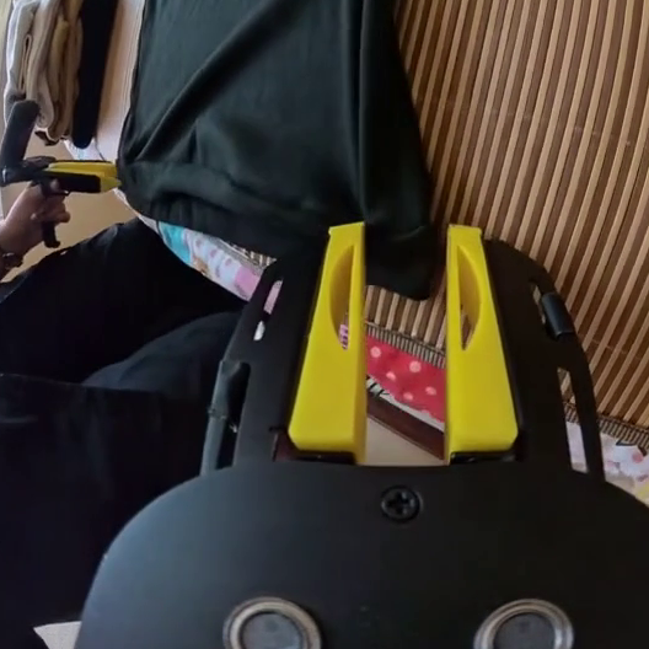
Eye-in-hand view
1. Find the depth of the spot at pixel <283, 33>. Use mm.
203 millimetres
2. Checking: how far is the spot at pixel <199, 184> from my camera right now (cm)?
32.0 centimetres
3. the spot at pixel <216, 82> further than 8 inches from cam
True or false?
true
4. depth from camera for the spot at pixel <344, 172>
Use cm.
20.6 centimetres
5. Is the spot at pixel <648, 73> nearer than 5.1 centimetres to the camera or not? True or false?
false
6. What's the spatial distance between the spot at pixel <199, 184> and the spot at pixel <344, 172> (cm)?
18.5 centimetres
